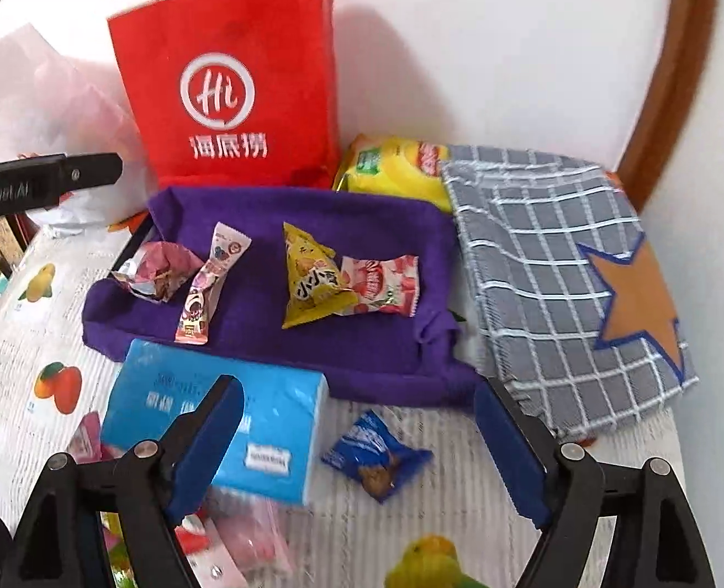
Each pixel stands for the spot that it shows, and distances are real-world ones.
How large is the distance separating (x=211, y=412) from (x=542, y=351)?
0.250 m

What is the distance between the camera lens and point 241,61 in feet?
0.794

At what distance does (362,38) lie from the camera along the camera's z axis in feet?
1.061

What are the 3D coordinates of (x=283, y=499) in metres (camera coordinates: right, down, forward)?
(-0.045, 0.119, 0.167)

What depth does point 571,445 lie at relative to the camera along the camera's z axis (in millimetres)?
69

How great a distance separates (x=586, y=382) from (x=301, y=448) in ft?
0.769

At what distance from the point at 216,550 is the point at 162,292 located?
0.733ft

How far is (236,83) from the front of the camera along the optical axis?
26.1 cm

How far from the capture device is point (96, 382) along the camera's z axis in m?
0.245

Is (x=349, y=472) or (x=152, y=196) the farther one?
(x=152, y=196)

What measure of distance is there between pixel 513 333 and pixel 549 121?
1.139 ft

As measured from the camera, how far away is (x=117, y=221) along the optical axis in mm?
372

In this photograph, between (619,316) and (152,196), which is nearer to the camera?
(619,316)

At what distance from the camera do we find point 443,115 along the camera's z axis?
402mm

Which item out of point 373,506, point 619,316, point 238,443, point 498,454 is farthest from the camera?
point 619,316

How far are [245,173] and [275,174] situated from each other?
1.41 inches

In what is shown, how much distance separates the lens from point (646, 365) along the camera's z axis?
24.2 centimetres

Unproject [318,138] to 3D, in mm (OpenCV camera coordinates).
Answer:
(-43, -154, 310)

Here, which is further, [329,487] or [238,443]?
[329,487]

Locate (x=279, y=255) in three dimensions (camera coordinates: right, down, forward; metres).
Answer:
(-0.084, -0.039, 0.338)

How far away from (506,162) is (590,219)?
0.411 feet

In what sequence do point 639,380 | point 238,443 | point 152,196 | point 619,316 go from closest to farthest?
point 238,443, point 639,380, point 619,316, point 152,196

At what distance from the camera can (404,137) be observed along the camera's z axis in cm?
42.8
